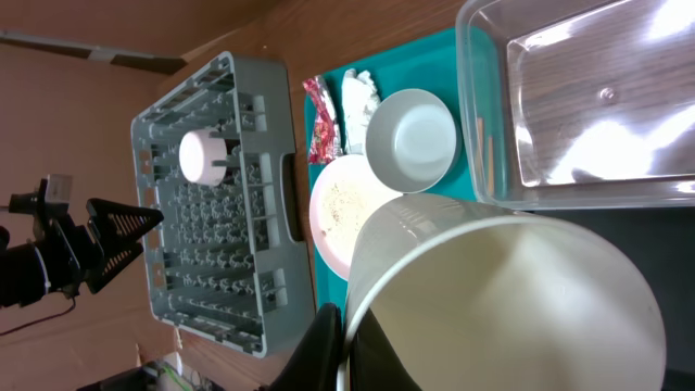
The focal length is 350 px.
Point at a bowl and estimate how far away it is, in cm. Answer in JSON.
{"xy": [411, 144], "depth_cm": 44.2}
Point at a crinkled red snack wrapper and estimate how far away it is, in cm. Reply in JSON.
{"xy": [324, 151], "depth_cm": 54.5}
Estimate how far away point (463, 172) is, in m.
0.409
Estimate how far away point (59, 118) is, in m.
0.848
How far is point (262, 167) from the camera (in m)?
0.570
